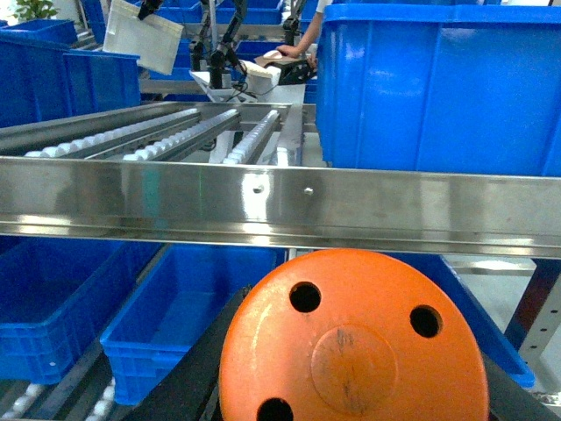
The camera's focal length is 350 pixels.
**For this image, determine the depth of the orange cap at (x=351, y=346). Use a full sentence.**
The estimated depth of the orange cap at (x=351, y=346) from the camera is 6.4 centimeters.

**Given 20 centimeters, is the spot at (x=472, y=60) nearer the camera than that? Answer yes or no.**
No

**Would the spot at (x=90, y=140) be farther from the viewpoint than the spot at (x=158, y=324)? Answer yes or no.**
No

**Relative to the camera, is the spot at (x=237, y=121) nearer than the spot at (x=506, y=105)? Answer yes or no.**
No

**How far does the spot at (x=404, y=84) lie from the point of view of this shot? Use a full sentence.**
The distance from the camera to the spot at (x=404, y=84) is 35.2 centimeters.

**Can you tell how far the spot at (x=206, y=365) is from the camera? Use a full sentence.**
The spot at (x=206, y=365) is at a depth of 6.7 centimeters.

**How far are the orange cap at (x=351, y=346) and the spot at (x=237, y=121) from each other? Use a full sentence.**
In the real scene, the orange cap at (x=351, y=346) and the spot at (x=237, y=121) are separated by 123.7 centimeters, point to point.

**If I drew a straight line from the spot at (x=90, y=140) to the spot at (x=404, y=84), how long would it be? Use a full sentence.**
The distance separating the spot at (x=90, y=140) and the spot at (x=404, y=84) is roughly 58.3 centimeters.

